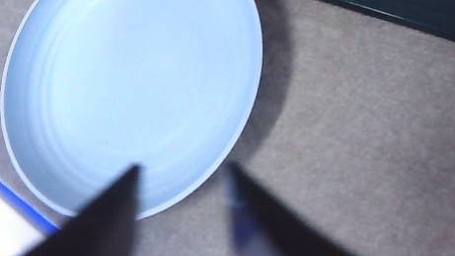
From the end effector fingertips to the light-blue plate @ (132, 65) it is 20 cm.
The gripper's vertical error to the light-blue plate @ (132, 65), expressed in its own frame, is 4 cm down.
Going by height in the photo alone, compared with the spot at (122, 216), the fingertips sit higher.
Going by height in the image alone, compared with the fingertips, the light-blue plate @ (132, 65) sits higher.
